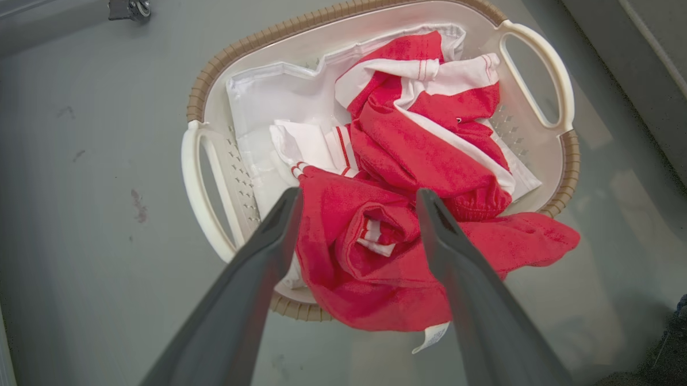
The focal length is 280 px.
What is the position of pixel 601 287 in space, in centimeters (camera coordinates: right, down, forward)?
(34.7, 12.8, 35.6)

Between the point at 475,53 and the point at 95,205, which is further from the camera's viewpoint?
the point at 95,205

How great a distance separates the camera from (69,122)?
0.367 meters

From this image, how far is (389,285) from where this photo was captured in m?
0.178

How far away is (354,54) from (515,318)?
0.273m

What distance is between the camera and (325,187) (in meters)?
0.186

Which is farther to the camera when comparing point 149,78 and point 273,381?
point 149,78

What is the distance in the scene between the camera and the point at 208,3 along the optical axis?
0.401m

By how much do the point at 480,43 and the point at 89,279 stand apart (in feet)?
1.691

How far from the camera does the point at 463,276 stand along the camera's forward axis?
7.1cm

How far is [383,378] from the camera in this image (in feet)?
1.082

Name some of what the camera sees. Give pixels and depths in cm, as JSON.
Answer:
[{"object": "basket", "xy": [329, 15], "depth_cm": 24.1}, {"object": "clothing", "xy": [409, 157], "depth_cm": 21.1}]

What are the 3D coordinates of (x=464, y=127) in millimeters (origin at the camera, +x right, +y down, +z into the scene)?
(111, -60, 249)

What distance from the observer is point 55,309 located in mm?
330

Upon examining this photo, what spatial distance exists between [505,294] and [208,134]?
23.0cm

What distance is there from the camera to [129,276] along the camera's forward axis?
0.340 metres

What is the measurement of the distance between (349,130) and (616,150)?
16.67 inches
